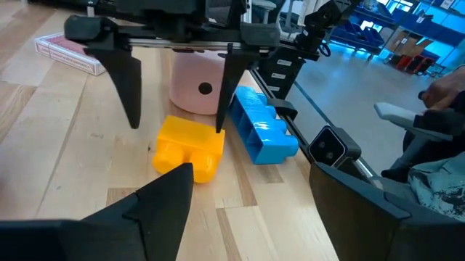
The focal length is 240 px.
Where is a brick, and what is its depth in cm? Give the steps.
Location: (189, 148)
Endpoints: (156, 141), (221, 158)
Apparent size = sqrt((221 - 156)^2 + (158 - 141)^2) = 67 px
Real size: about 6.3 cm
Depth = focal length * real size / apparent size = 240 * 6.3 / 67 = 22.6 cm
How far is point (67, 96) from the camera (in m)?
0.269
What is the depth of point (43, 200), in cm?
17.4
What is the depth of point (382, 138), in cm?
236.6
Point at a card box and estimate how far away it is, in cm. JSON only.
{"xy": [70, 53], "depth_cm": 30.9}
